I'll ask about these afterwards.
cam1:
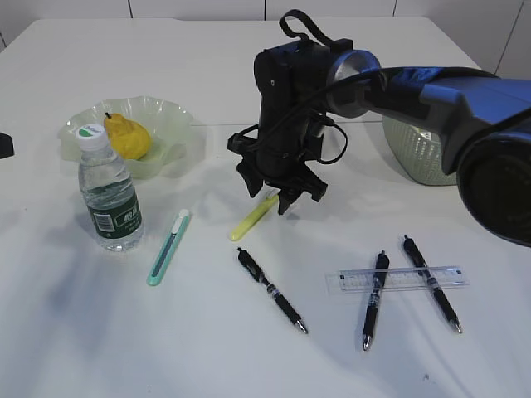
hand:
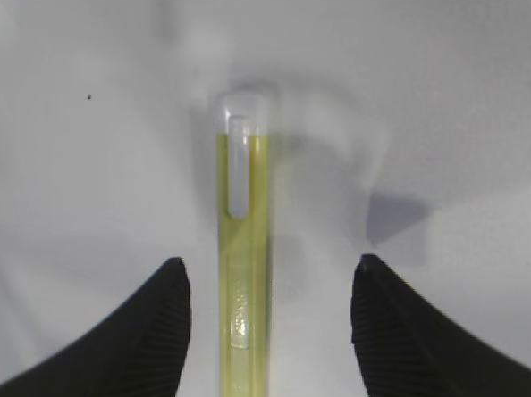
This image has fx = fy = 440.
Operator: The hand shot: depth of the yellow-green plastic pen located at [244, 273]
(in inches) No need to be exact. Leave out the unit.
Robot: 6
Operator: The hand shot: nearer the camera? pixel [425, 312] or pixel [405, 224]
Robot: pixel [425, 312]
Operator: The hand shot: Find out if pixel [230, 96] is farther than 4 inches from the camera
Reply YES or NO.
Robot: YES
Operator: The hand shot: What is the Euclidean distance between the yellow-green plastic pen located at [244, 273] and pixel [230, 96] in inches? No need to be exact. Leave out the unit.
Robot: 2
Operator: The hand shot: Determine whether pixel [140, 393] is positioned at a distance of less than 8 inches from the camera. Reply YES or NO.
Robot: YES
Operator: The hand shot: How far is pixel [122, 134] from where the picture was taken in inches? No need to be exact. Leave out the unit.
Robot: 6
